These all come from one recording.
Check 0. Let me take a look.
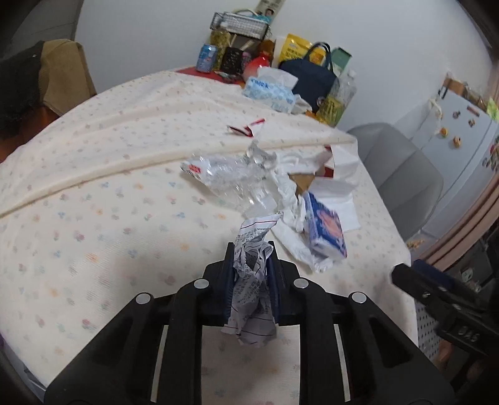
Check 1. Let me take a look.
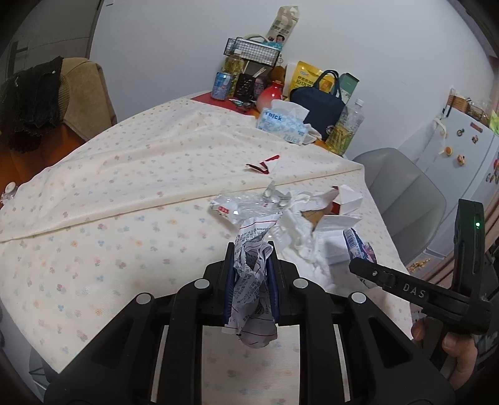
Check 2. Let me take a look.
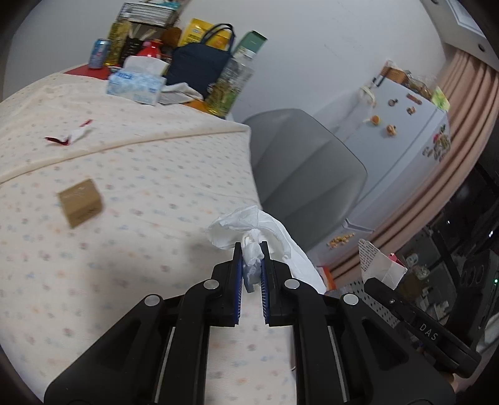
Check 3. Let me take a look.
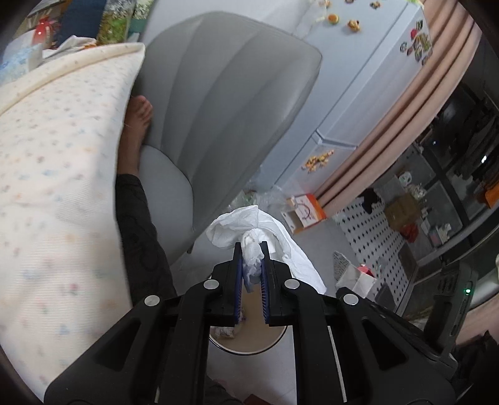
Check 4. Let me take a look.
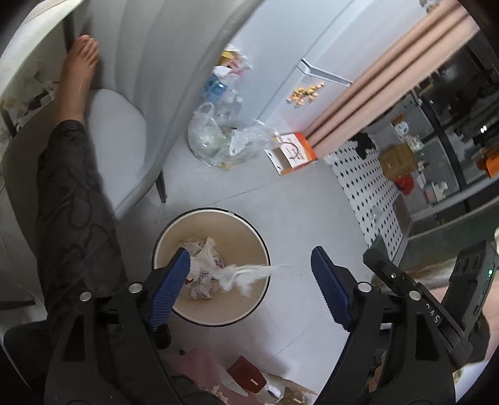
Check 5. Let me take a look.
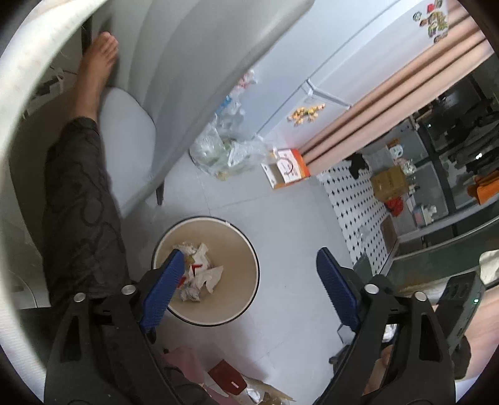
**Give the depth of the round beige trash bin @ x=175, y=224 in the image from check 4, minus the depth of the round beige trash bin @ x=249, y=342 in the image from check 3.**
-6.5 cm

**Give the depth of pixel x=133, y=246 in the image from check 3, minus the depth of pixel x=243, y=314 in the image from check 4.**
-5.9 cm

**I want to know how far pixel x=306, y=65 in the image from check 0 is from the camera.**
~55.3 cm

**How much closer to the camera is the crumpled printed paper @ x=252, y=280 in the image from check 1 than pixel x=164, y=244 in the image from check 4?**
24.5 cm

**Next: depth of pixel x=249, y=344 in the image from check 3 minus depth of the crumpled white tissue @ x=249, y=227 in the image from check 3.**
~27.6 cm

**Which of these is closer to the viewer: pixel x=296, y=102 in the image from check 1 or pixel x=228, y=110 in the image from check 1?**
pixel x=228, y=110 in the image from check 1

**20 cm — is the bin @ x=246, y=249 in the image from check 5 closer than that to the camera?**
no

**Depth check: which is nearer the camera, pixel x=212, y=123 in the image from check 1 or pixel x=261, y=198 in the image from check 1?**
pixel x=261, y=198 in the image from check 1

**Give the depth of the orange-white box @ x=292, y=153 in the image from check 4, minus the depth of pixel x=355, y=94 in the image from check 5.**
27.4 cm

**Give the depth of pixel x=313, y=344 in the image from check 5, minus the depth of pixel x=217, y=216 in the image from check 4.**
44.1 cm

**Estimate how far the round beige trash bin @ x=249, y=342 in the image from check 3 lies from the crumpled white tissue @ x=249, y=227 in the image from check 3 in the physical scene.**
~46.7 cm

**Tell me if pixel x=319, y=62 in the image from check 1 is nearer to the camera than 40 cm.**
no

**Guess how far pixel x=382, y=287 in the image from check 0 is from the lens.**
~18.8 cm

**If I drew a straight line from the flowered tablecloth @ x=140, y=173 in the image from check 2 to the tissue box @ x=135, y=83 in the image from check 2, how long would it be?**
~25.6 cm

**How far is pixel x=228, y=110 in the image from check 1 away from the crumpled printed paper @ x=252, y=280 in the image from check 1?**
~58.7 cm

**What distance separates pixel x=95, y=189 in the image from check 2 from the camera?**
~14.8 cm

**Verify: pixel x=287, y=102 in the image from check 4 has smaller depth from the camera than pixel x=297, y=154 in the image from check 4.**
yes

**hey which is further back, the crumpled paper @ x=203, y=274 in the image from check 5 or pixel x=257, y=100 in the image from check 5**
pixel x=257, y=100 in the image from check 5

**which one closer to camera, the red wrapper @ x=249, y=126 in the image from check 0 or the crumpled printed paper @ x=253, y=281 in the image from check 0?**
the crumpled printed paper

